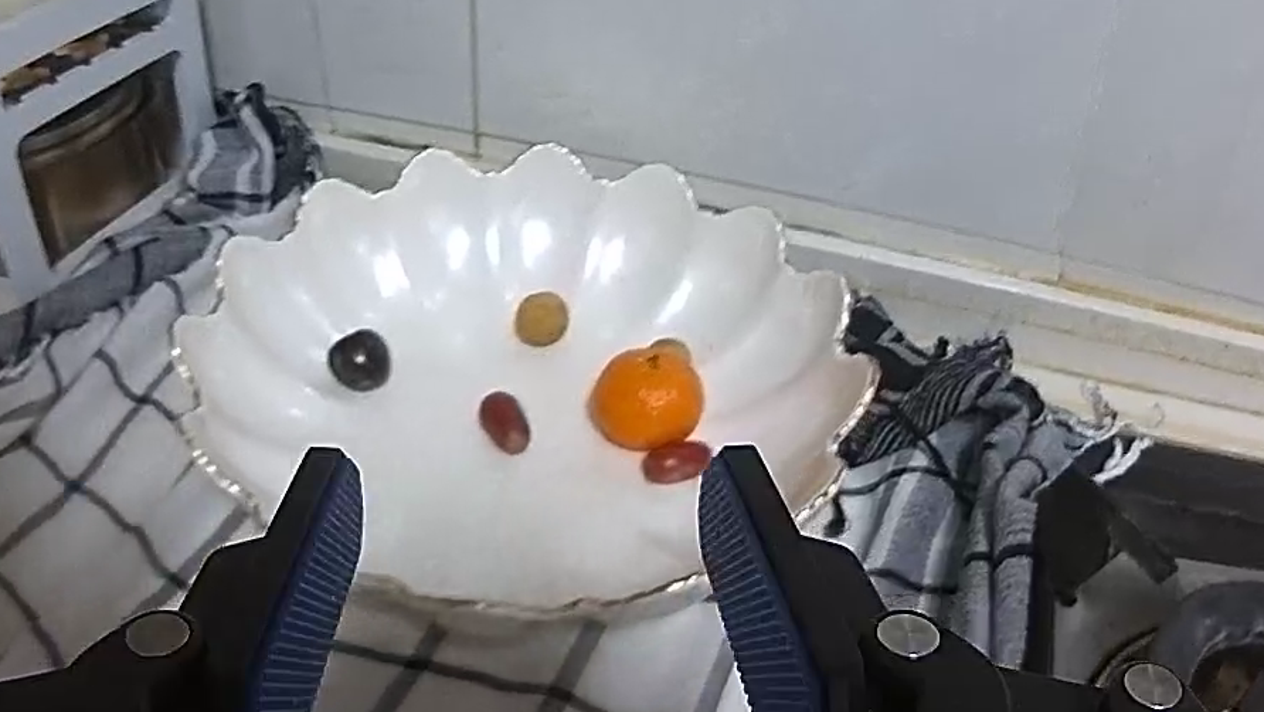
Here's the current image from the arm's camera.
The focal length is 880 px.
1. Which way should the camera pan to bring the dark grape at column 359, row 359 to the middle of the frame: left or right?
left
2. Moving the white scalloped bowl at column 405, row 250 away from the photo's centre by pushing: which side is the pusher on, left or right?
right
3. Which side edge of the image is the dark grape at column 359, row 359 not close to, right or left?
right
